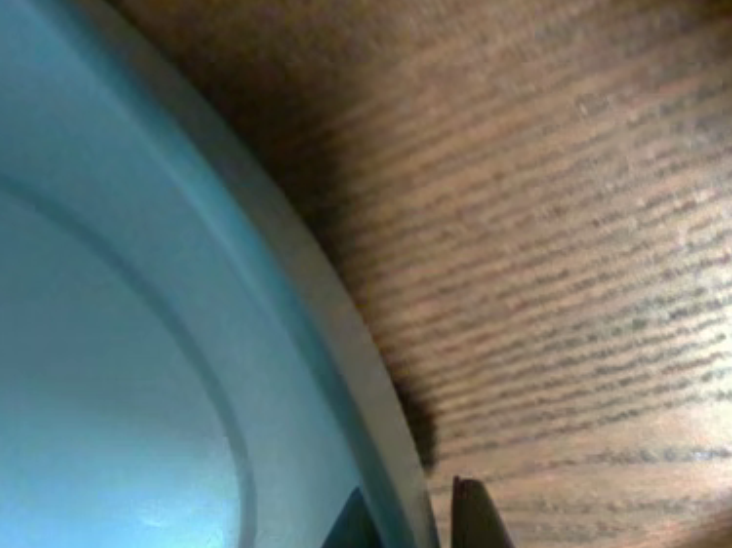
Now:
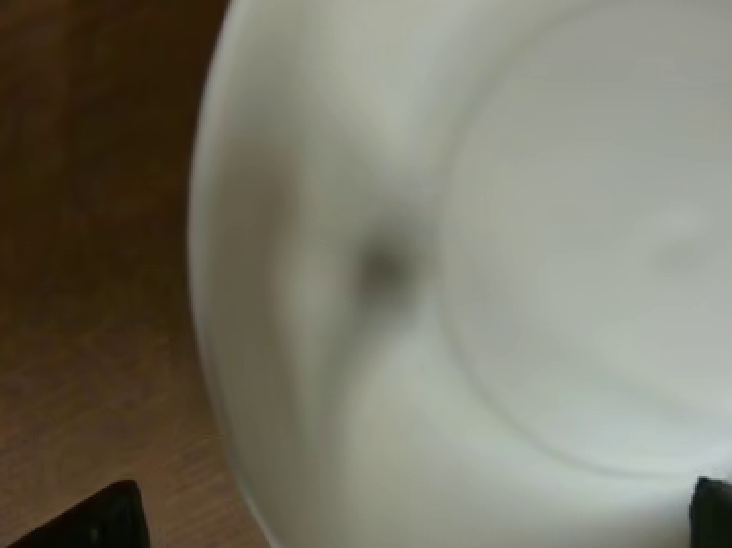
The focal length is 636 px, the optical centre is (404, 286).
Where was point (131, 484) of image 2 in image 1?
on the gripper
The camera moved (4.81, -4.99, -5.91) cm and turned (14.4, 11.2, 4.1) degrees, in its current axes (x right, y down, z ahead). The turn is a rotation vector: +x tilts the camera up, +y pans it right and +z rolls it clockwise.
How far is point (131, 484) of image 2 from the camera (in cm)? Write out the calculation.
In image 1: it moves with the camera, so can't triangulate
Estimated depth ≈ 9.5 cm
